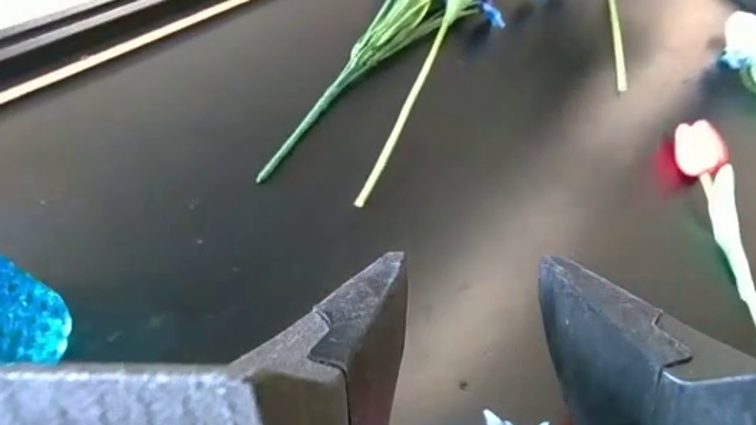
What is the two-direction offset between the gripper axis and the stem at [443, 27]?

Left by 0.5 centimeters / up by 5.5 centimeters

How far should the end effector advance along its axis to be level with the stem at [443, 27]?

28.5 centimeters

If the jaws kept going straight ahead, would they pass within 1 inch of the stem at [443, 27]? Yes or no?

No

